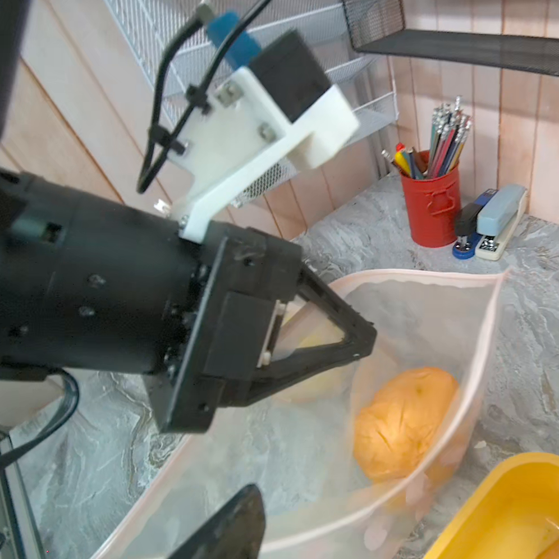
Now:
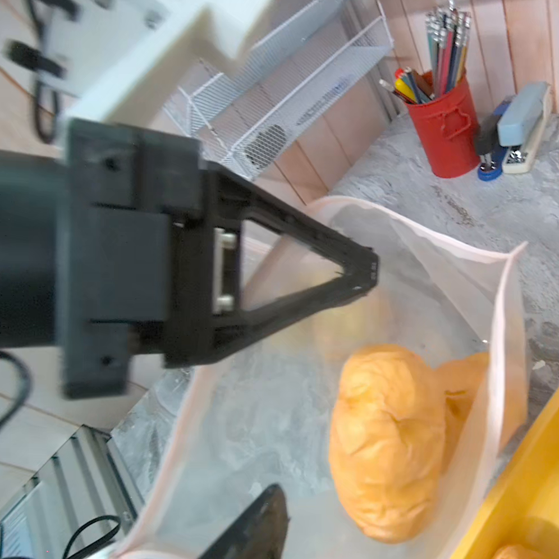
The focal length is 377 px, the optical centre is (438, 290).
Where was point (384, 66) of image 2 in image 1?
[385, 131]
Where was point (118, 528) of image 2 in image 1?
[0, 548]
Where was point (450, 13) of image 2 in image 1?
[455, 113]
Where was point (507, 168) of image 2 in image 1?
[479, 252]
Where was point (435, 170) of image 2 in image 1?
[414, 237]
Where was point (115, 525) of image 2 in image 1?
out of view
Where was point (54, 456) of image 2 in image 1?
out of view
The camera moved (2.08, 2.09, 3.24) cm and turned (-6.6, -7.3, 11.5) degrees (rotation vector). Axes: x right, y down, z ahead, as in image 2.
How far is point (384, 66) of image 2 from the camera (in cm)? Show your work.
Match in image 1: (385, 131)
Lens distortion: small, but non-square pixels can throw off triangulation
Depth ≈ 75.1 cm
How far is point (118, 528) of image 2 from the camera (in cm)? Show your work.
Match in image 1: (0, 548)
Lens distortion: small, but non-square pixels can throw off triangulation
Depth ≈ 41.9 cm
